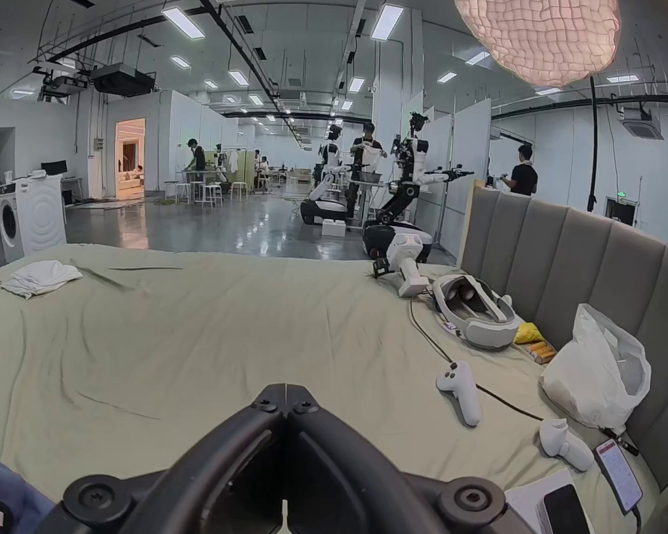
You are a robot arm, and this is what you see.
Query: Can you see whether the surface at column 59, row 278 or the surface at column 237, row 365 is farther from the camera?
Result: The surface at column 59, row 278
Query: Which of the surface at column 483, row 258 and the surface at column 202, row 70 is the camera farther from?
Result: The surface at column 202, row 70
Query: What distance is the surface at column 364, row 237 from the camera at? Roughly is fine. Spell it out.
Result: Two hundred seventy-eight centimetres
